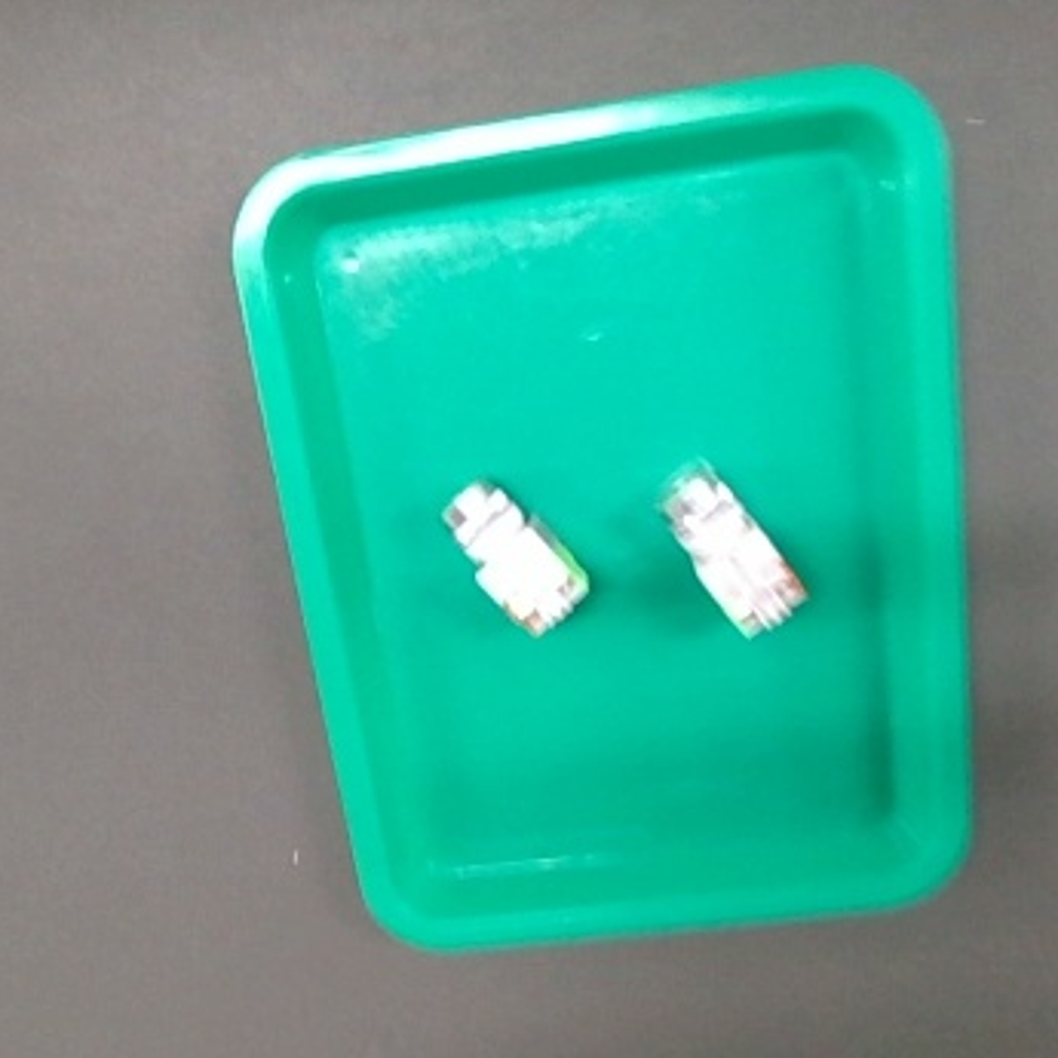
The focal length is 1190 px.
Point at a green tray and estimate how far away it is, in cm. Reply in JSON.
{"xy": [562, 308], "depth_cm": 47.1}
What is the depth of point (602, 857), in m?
0.544
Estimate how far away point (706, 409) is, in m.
0.480
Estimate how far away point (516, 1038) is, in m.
0.580
